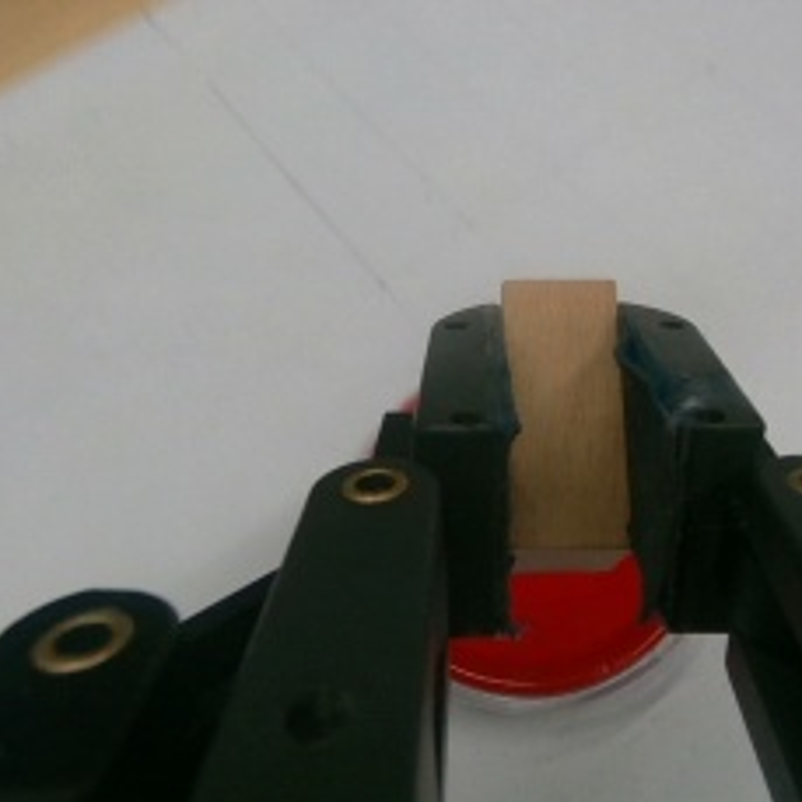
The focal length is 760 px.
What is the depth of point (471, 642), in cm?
15.1
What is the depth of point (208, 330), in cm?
20.4
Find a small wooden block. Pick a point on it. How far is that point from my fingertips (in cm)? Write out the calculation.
Where the fingertips would meet: pixel (552, 387), depth ≈ 10.8 cm
Small wooden block: pixel (565, 464), depth ≈ 10.2 cm
Ahead = object depth − fingertip depth = 10.2 − 10.8 = -0.6 cm
Right of the fingertips ≈ 0.2 cm
Down from the fingertips ≈ 1.0 cm
Total distance = √(ahead² + right² + down²) = √((-0.6)² + 0.2² + 1.0²) = 1.2 cm
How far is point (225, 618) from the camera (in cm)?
7.2
